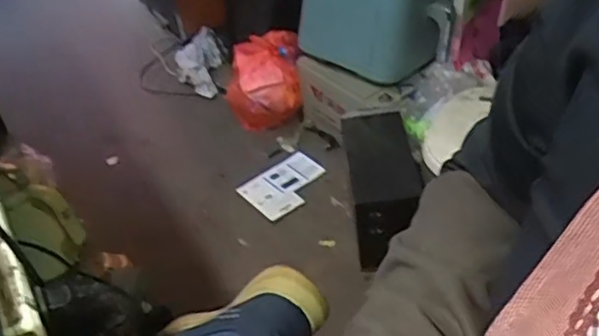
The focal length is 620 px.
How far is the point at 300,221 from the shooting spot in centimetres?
153.1

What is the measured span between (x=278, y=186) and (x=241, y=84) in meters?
0.387

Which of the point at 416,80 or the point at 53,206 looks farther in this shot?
the point at 416,80

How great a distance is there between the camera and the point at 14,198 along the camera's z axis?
1.318m

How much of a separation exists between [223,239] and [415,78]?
61.3 centimetres

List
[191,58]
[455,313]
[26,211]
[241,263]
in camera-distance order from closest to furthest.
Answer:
[455,313] < [26,211] < [241,263] < [191,58]

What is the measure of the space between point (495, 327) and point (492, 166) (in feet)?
0.403

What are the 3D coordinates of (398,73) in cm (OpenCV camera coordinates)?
(24.2, -23.2, 152.9)

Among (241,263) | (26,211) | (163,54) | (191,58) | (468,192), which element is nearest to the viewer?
(468,192)

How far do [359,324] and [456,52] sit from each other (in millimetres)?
1366

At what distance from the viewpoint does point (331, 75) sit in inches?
63.02

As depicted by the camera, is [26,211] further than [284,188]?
No

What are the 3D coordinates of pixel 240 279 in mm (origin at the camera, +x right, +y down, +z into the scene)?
(-141, 265, 1480)

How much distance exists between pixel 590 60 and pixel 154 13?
2.420 m

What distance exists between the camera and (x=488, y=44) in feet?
5.323

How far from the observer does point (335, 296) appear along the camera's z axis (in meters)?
1.316

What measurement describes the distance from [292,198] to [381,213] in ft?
1.150

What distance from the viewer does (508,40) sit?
1627mm

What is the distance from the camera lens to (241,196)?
5.033ft

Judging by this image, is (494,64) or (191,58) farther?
(191,58)

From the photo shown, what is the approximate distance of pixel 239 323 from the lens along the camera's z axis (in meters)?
0.621

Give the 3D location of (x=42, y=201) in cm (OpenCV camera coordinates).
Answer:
(-55.0, 7.2, 132.9)

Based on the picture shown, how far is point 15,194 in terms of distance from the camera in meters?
1.315
